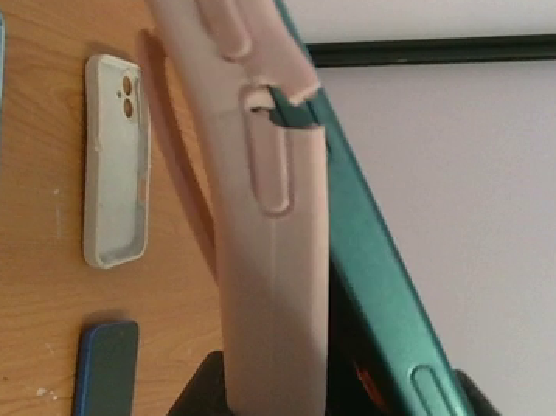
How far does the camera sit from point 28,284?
1.192 feet

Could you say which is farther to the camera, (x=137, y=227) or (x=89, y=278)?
(x=137, y=227)

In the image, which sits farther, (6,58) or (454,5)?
(454,5)

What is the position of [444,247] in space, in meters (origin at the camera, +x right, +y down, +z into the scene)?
(0.229, 0.053, 0.847)

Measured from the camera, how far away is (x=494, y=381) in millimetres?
816

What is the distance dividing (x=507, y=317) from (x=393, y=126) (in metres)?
0.301

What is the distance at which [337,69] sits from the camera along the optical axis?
90.6 cm

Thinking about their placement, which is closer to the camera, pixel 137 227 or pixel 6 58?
pixel 6 58

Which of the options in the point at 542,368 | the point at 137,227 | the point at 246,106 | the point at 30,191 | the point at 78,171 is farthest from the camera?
the point at 542,368

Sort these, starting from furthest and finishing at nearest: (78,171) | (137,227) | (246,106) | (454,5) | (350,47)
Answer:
(350,47) → (454,5) → (137,227) → (78,171) → (246,106)

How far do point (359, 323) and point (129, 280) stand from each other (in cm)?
43.7

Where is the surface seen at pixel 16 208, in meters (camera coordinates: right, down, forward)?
(-0.152, 0.000, 0.349)

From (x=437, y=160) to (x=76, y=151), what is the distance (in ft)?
1.906

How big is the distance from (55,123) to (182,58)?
0.350m

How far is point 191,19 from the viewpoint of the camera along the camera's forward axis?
59mm

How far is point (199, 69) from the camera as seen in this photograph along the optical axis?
60mm

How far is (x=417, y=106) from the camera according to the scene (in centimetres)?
87.5

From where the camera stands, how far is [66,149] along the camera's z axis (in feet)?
1.294

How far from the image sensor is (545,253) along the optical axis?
32.13 inches

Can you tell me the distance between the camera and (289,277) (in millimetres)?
66

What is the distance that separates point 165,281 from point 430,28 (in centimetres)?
51.0

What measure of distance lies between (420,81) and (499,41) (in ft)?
0.393

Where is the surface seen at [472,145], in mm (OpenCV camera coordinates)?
(272, -89, 852)
